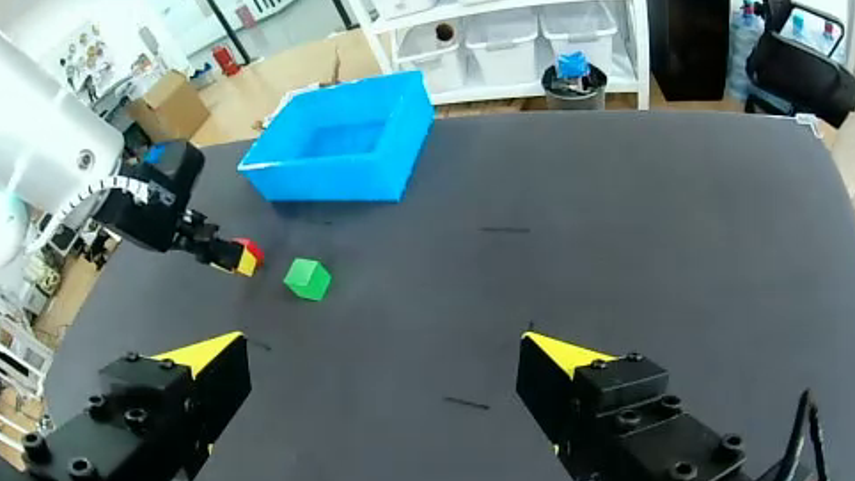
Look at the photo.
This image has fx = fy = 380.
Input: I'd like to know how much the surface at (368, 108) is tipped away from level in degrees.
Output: about 85 deg
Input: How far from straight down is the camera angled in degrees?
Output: about 42 deg
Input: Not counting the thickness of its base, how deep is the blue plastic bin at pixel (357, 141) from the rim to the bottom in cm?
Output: about 7 cm
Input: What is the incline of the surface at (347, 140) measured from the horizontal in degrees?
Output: about 3 deg
